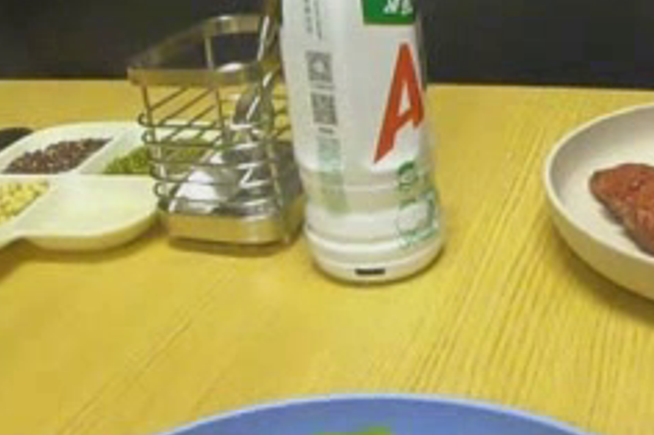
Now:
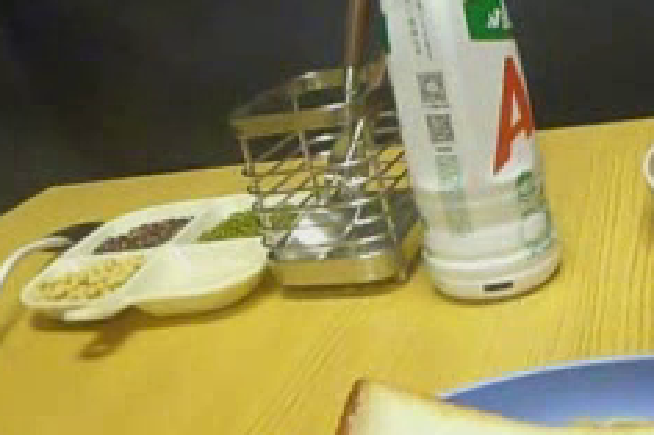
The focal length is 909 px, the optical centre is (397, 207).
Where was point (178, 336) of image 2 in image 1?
[63, 274]
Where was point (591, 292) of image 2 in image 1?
[463, 289]
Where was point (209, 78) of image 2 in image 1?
out of view
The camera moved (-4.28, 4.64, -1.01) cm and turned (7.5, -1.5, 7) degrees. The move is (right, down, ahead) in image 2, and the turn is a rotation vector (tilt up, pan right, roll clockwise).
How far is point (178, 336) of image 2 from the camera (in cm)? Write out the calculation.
Same point in image 1: (63, 274)
Lens distortion: too large to triangulate
Depth: about 46.2 cm
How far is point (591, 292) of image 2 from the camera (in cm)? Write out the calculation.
Same point in image 1: (463, 289)
Lens distortion: too large to triangulate
Depth: about 41.2 cm
